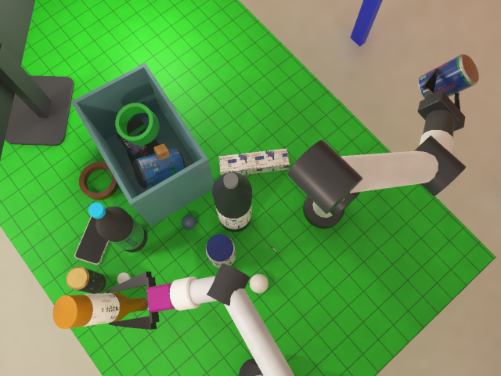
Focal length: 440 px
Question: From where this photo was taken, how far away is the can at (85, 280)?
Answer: 1.00 m

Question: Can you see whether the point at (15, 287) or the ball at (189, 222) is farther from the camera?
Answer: the point at (15, 287)

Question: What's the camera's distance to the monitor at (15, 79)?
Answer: 1.08 m

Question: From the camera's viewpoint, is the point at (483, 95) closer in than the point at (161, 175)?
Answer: no

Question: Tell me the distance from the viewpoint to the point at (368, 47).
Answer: 2.21 m

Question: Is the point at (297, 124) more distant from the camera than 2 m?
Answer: no

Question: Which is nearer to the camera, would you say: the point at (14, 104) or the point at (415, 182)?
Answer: the point at (415, 182)

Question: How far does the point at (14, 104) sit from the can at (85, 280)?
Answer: 0.61 m

